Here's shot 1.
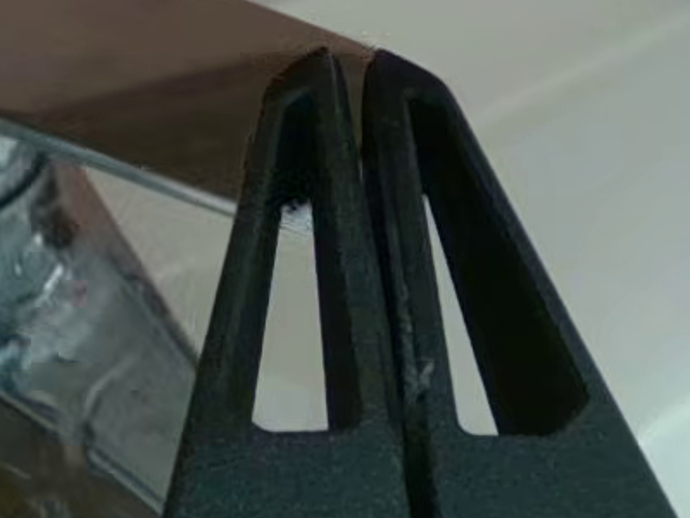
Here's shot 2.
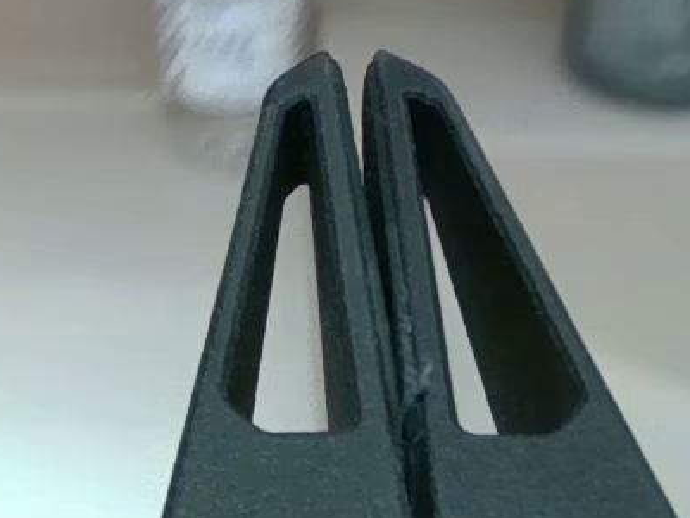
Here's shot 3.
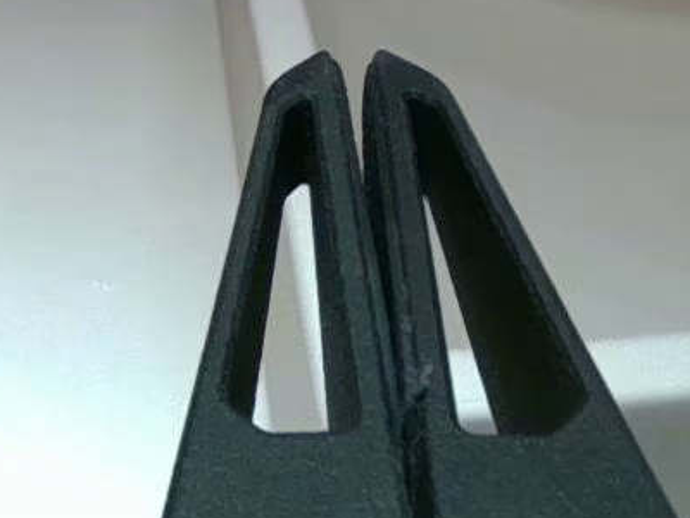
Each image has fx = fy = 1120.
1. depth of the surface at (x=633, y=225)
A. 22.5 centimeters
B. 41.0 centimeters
B
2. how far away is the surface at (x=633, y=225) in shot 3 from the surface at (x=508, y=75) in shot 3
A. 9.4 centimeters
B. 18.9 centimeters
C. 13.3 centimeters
A
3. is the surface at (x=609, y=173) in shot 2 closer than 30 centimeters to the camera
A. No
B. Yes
A
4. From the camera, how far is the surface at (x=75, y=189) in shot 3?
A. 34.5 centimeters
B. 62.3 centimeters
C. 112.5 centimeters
A
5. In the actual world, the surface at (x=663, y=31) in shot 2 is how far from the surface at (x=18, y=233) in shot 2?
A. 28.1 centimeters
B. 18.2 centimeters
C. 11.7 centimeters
A
